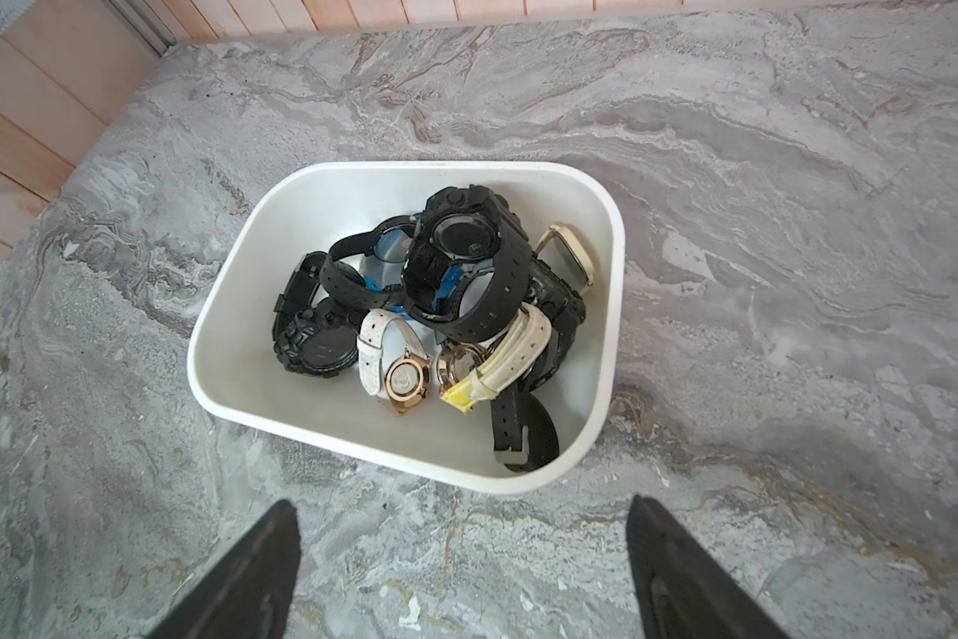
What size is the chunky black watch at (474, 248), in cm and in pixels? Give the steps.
Physical size ≈ 7.3 cm
Opposite edges: (446, 336), (493, 192)
Apparent size = √((493 − 446)² + (336 − 192)²) = 151 px
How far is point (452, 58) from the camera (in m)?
0.428
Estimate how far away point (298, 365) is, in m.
0.271
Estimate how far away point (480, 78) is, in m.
0.403
